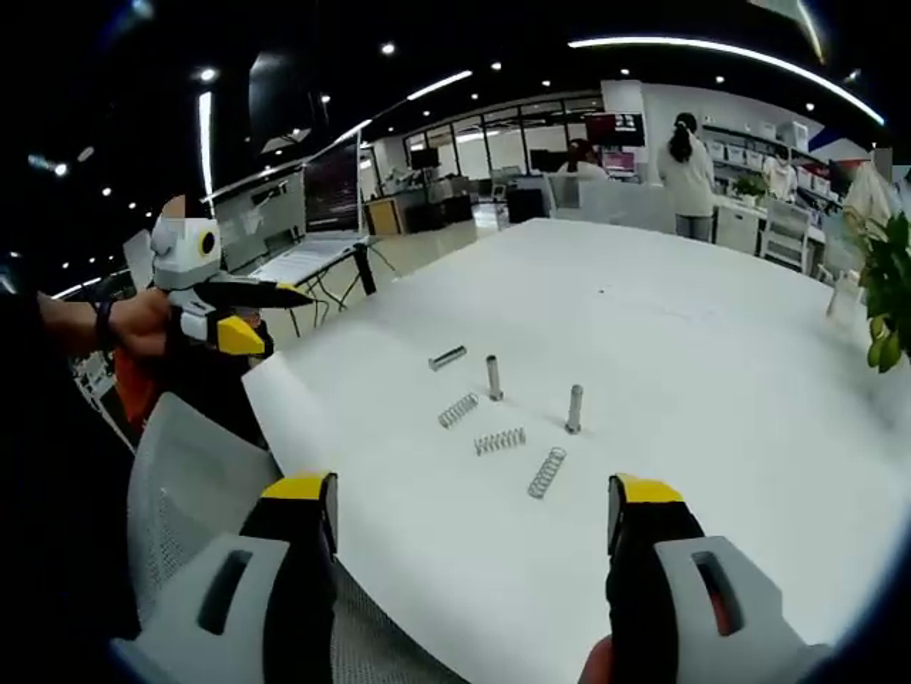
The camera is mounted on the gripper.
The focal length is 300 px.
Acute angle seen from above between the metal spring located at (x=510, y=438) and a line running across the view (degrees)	9°
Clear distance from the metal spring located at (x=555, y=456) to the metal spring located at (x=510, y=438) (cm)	3.2 cm
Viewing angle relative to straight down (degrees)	58°
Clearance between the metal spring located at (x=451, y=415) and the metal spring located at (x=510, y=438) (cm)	4.1 cm
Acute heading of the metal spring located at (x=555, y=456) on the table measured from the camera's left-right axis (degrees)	53°
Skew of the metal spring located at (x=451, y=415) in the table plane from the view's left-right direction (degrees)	41°
